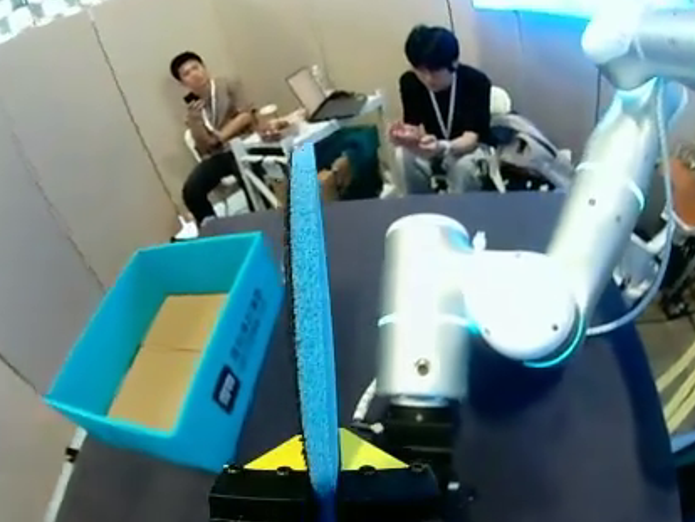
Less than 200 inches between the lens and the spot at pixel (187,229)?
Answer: Yes
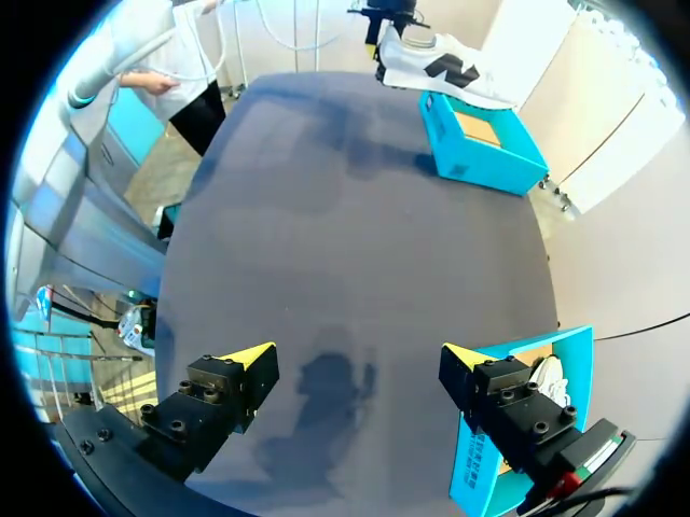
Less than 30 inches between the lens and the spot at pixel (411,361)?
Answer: Yes
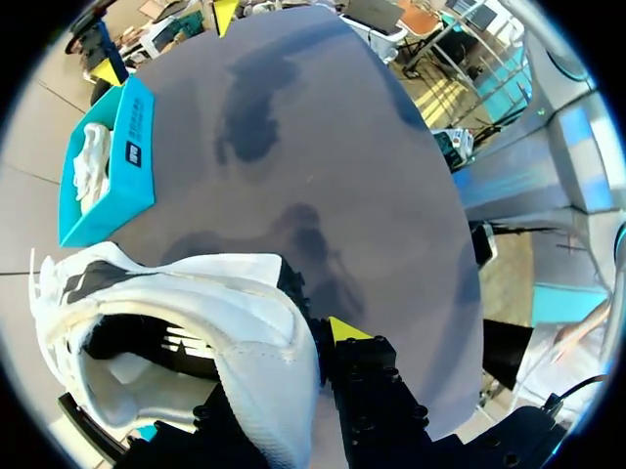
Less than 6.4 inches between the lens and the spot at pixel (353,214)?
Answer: No
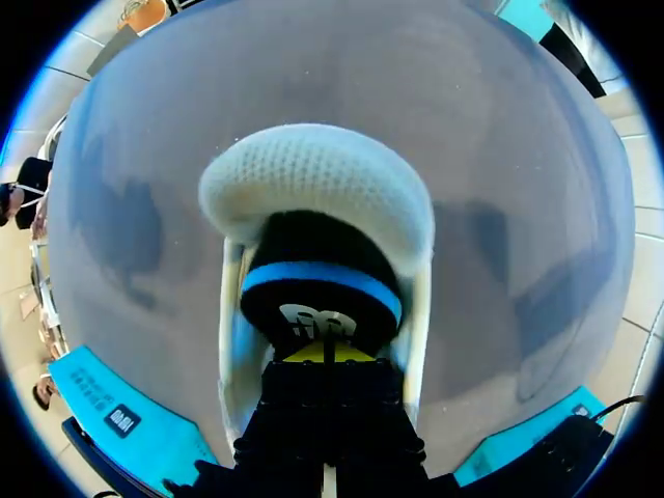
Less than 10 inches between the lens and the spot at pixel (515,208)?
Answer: Yes
